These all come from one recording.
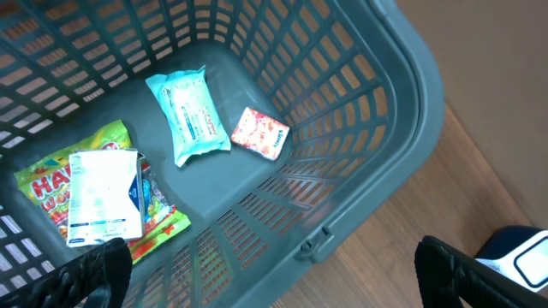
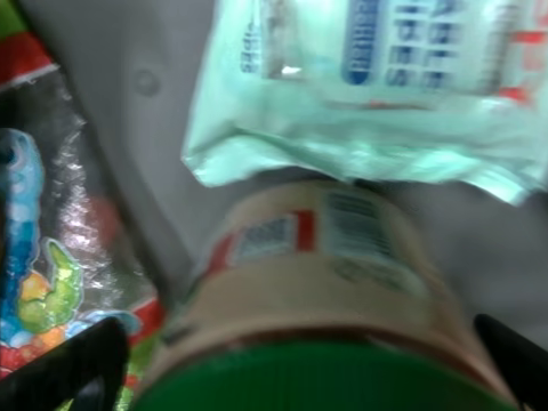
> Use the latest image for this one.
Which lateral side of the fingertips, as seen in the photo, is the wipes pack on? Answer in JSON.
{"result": "right"}
